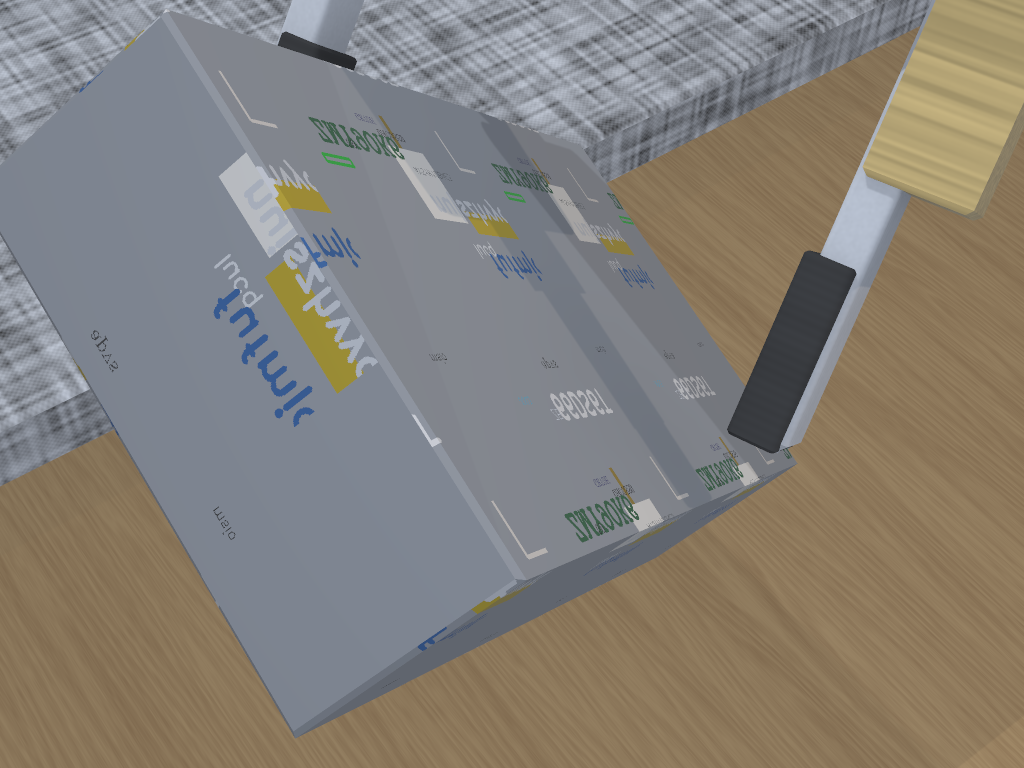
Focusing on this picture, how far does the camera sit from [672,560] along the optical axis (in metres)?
1.21

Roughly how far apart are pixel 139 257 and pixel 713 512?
0.14 metres

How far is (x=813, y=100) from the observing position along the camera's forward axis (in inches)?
62.22

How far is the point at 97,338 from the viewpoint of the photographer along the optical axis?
7.61 inches

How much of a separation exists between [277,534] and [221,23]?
0.49 m

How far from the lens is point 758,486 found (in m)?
0.31

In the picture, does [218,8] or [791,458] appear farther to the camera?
[218,8]

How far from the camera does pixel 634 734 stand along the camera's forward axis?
1.11m

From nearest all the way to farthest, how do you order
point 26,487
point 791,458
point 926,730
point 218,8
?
point 791,458, point 218,8, point 926,730, point 26,487

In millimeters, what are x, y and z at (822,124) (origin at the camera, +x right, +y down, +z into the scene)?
(319, -266, 1556)

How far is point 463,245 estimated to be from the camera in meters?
0.23

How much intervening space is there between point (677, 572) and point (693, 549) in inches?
1.04

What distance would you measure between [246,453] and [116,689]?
99.7 centimetres

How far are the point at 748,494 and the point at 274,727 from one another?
0.85 m

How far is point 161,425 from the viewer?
0.624ft

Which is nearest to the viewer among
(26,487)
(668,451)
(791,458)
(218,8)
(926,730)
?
(668,451)

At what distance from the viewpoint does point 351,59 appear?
0.27m

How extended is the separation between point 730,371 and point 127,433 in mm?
158

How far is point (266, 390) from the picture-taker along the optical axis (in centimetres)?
18.4

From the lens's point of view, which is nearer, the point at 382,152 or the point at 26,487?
the point at 382,152

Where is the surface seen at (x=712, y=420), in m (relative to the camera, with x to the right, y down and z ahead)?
(0.037, 0.007, 0.283)

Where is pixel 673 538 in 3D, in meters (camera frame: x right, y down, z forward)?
(0.031, 0.030, 0.295)

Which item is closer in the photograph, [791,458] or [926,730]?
[791,458]
